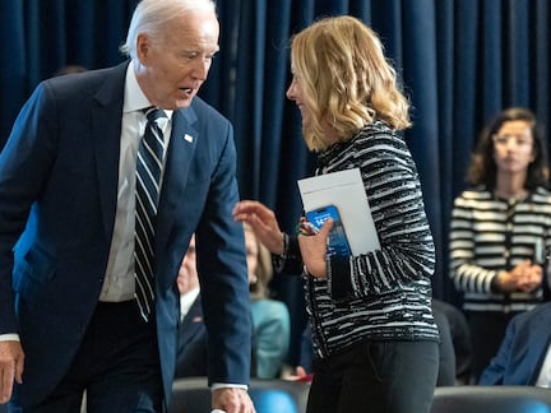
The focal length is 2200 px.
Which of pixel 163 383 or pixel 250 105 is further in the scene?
pixel 250 105

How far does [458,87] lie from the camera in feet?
33.7

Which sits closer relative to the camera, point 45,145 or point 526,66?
point 45,145

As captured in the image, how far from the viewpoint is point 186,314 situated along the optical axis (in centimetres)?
845

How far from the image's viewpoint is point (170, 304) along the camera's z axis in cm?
517

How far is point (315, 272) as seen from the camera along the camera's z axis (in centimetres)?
465

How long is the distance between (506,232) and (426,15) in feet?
3.89

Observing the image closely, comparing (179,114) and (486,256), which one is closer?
(179,114)

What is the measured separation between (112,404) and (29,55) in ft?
15.1

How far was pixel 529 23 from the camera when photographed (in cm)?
1043

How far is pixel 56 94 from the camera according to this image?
4993mm

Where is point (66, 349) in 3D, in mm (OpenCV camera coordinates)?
(-471, 324, 4955)

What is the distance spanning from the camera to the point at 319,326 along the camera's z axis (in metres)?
4.77

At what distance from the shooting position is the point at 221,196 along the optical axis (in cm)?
538

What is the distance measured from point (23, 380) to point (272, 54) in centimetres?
486

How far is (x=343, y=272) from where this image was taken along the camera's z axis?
455 cm

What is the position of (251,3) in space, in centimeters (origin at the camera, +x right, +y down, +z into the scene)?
(-10, -90, 970)

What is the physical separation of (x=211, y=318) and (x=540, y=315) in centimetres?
316

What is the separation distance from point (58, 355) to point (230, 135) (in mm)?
813

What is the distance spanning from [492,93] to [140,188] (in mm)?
5470

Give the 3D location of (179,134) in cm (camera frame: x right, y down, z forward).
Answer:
(-23, -17, 514)
